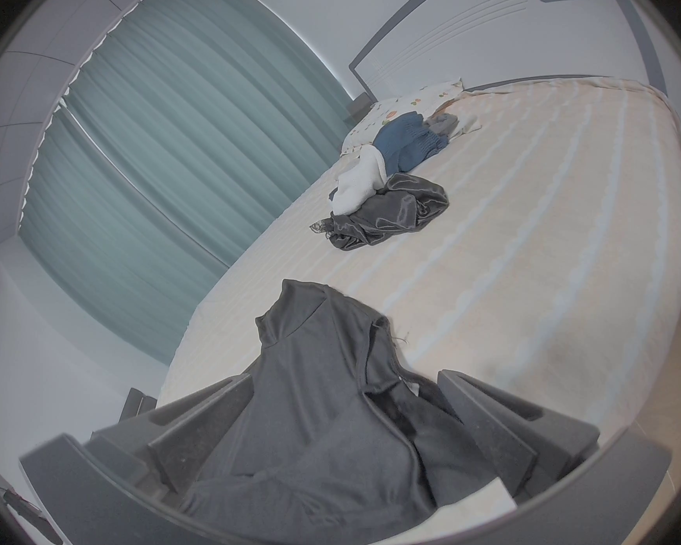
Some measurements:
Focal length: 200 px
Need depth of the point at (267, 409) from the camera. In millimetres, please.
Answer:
Close to 256 mm.
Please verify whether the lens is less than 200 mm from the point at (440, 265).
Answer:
Nope.
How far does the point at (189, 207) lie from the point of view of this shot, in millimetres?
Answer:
Maybe 1339 mm.
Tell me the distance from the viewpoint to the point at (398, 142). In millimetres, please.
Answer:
395 mm or so.
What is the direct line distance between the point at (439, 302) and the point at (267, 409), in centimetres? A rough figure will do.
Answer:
I'd say 28 cm.
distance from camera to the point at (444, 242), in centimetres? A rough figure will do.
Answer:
That's 25 cm.
